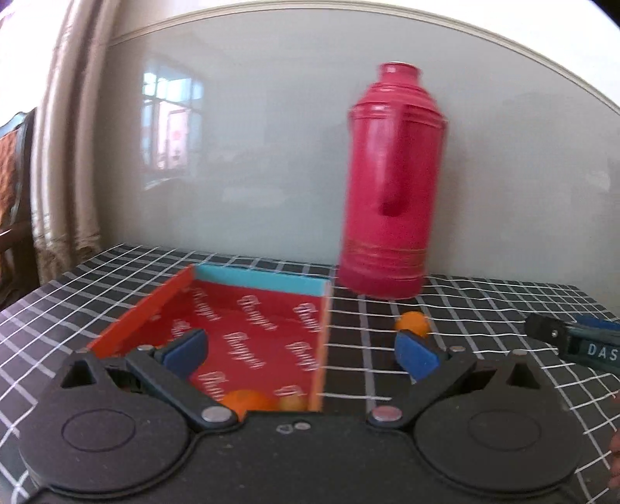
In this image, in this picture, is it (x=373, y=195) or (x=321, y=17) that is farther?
(x=321, y=17)

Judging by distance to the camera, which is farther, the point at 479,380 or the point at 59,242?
the point at 59,242

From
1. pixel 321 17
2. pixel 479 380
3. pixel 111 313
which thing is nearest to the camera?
pixel 479 380

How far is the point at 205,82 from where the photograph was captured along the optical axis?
48.6 centimetres

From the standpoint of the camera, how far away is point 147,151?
539mm

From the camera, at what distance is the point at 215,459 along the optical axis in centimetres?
4.4

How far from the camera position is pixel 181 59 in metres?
0.473

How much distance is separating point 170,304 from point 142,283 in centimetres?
15.7

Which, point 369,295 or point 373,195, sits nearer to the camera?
point 373,195

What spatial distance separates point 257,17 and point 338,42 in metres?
0.183

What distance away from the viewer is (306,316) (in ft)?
1.100

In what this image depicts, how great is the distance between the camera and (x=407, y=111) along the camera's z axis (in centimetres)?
32.6

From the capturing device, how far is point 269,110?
49.4cm

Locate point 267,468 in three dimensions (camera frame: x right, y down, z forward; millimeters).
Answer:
(-7, 38, 44)

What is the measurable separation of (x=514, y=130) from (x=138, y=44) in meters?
0.878

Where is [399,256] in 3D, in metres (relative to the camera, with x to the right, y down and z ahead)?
(0.138, -0.009, 0.401)

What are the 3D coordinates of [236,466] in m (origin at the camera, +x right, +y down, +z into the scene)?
(-0.013, 0.038, 0.044)

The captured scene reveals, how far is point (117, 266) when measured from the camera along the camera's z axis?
0.451 m

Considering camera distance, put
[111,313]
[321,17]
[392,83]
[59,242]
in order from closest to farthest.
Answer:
[111,313]
[392,83]
[321,17]
[59,242]

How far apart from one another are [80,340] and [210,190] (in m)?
0.390

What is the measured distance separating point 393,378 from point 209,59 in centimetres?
64.1

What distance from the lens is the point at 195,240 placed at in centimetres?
58.4

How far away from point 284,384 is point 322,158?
408 millimetres
